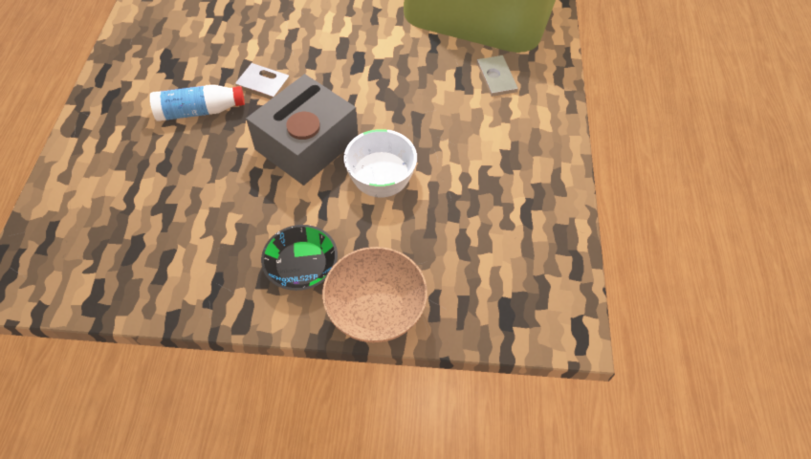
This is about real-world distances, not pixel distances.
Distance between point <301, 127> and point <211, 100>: 18.5 cm
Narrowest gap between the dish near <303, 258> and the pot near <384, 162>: 8.8 cm
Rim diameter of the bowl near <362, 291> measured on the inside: 12.8 cm
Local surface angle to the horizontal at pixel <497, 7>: 90 degrees
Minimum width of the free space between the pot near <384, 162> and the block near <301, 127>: 2.1 cm
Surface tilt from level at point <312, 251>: 0 degrees
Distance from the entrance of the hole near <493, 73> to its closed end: 0.7 cm
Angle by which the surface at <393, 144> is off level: 75 degrees
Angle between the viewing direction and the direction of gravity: 33 degrees
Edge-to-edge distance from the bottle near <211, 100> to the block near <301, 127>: 6.9 cm
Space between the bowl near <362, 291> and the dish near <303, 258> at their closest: 1.4 cm
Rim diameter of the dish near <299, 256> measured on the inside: 9.6 cm
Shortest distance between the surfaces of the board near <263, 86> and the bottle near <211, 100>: 1.8 cm
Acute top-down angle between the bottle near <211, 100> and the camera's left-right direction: 11 degrees
